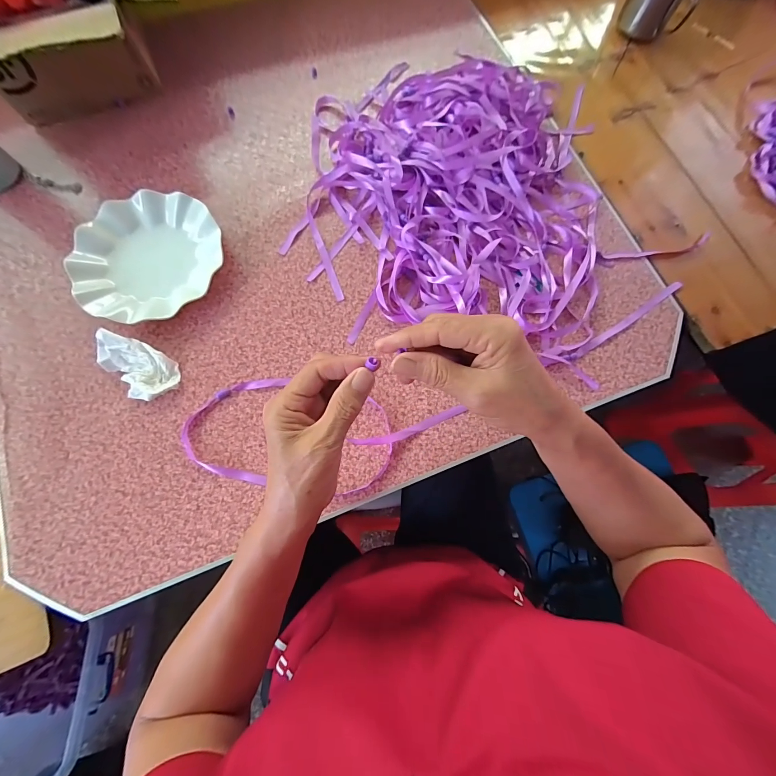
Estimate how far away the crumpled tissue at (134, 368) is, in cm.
40.2
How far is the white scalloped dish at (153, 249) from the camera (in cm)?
43.9
